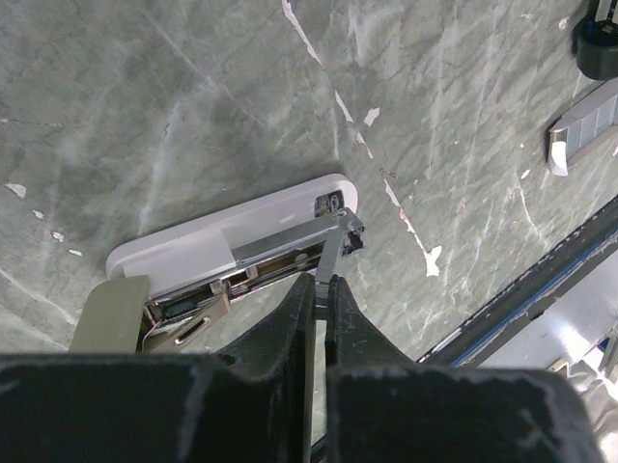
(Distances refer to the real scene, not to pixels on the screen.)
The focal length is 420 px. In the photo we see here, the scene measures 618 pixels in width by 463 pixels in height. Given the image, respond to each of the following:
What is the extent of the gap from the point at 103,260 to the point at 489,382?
16.0 centimetres

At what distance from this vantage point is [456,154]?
0.714ft

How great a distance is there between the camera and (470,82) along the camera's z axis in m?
0.19

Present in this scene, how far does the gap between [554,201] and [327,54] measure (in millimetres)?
240

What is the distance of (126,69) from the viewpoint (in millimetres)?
127

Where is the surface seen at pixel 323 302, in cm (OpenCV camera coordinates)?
(0.4, 2.0, 11.6)

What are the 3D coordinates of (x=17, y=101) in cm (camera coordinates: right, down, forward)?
(-8.0, -3.6, 12.1)

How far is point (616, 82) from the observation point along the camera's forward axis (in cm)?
23.4

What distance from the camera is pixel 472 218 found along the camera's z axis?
0.26 metres

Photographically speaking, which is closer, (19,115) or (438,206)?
(19,115)

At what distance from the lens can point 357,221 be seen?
171 millimetres

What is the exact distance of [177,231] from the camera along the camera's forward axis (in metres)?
0.16

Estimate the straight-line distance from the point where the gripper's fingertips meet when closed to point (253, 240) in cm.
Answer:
3.7

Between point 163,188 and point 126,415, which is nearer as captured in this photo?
point 126,415

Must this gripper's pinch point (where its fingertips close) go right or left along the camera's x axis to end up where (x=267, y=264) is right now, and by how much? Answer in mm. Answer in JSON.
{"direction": "left", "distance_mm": 22}

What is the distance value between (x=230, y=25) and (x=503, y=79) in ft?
0.46

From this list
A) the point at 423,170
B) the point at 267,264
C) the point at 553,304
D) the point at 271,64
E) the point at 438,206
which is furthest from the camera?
the point at 553,304

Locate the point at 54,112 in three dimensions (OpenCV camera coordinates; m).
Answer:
(-0.073, -0.034, 0.126)

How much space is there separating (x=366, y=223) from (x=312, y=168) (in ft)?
0.18

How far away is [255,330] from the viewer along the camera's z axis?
9.4 cm

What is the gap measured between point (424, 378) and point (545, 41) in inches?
8.71

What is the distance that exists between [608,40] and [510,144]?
0.223ft

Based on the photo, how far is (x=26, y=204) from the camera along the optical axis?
13.8cm

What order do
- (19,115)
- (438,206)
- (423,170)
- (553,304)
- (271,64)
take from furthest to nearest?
1. (553,304)
2. (438,206)
3. (423,170)
4. (271,64)
5. (19,115)

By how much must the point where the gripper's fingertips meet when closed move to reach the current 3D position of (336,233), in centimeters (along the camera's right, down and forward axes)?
(0.5, -1.7, 2.0)

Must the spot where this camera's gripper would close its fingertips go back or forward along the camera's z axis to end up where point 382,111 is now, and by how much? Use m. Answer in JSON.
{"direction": "forward", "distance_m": 0.029}
